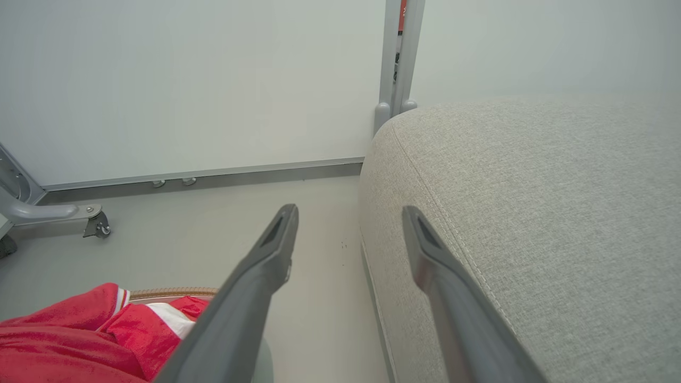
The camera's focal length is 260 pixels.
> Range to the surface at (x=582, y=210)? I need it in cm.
20.9 centimeters
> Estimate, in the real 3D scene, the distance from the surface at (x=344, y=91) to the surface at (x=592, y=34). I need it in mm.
635 millimeters
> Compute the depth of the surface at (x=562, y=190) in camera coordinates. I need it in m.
0.228 meters
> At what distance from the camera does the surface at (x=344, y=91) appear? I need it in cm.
65.5 centimeters
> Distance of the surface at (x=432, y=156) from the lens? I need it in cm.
30.8 centimeters
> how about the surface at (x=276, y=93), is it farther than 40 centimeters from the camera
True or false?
true
